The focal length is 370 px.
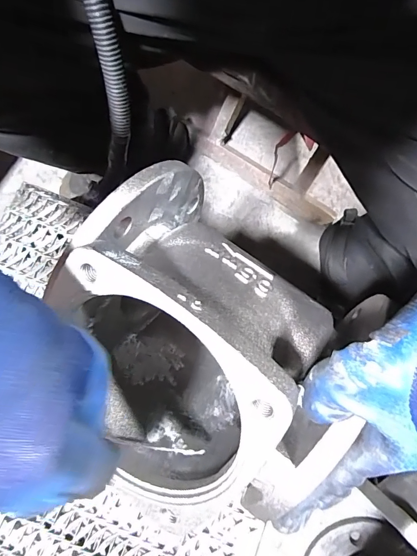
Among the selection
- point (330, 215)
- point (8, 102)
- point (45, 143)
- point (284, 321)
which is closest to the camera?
point (284, 321)

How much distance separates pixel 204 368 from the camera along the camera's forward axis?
334 millimetres

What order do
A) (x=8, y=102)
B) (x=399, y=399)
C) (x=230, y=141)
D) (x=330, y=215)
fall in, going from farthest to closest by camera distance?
1. (x=230, y=141)
2. (x=330, y=215)
3. (x=8, y=102)
4. (x=399, y=399)

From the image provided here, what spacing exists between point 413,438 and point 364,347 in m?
0.048

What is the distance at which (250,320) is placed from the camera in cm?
21.6

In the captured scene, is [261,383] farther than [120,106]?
No

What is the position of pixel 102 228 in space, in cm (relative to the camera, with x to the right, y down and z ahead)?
(-6.5, -3.1, 22.6)

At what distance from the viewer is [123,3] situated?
0.297m

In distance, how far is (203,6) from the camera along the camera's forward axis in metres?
0.303

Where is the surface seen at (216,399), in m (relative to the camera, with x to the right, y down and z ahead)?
(0.007, 0.103, 0.315)

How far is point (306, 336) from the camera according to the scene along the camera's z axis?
24.0 centimetres

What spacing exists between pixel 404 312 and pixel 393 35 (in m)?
0.212

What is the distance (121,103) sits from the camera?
1.140 ft

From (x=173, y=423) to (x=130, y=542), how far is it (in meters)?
0.162

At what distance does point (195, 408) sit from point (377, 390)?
16.8cm

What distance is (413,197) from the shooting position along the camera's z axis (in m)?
0.280

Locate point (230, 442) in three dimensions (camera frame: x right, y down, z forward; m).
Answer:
(0.016, 0.120, 0.273)

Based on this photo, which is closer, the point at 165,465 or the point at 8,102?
the point at 165,465

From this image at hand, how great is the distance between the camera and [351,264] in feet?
1.509

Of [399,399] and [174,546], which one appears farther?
[174,546]

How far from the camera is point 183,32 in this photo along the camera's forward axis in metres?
0.323

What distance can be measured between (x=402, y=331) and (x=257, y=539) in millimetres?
282

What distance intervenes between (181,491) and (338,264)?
1.227 feet
